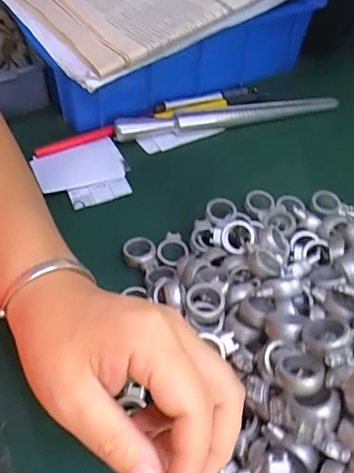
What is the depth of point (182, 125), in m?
0.458
